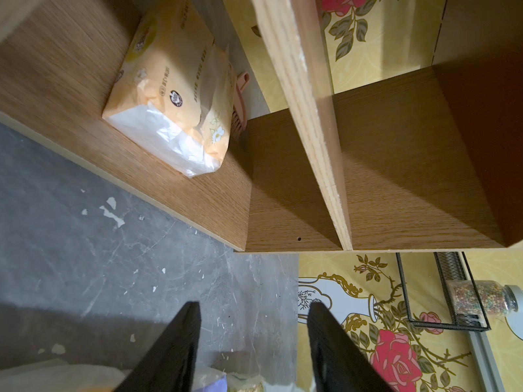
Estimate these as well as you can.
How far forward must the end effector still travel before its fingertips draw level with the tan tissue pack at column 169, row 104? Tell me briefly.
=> Around 4.1in forward.
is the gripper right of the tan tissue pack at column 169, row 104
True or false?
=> true
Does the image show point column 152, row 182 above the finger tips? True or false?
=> True.
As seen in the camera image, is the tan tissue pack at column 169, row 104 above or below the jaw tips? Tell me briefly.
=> In the camera image, the tan tissue pack at column 169, row 104 is above the jaw tips.
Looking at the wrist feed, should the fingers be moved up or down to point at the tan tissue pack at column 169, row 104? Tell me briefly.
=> Up.
